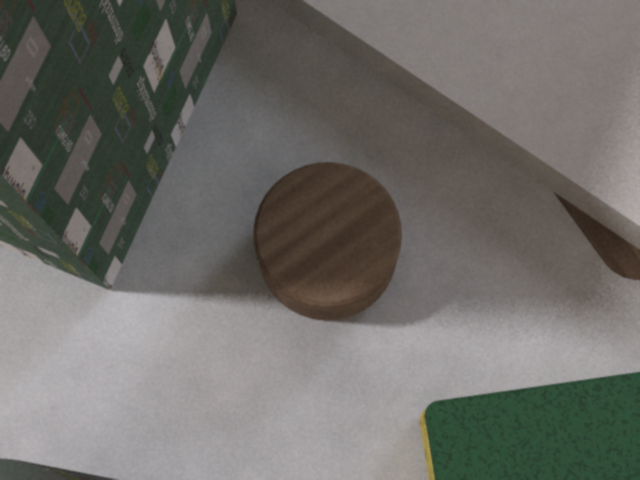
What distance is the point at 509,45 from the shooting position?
1.102ft

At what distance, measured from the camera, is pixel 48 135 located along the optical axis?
240mm

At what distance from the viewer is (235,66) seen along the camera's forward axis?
0.353 metres

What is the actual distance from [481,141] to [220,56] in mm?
83

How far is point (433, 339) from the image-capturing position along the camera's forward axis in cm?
33.3

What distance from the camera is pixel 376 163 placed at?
0.345 m

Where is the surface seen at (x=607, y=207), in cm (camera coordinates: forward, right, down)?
(32.7, 8.0, -0.9)

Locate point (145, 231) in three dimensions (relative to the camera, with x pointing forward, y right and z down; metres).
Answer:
(0.341, -0.051, -0.002)

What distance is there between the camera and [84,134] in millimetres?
261

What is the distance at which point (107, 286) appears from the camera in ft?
1.088

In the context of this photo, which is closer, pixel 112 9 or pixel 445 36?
pixel 112 9

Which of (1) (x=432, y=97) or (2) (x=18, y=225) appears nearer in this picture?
(2) (x=18, y=225)

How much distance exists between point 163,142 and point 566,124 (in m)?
0.114

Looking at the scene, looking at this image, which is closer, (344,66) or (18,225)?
(18,225)

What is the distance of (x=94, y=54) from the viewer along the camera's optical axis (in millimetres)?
248

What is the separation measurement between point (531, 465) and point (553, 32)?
124mm
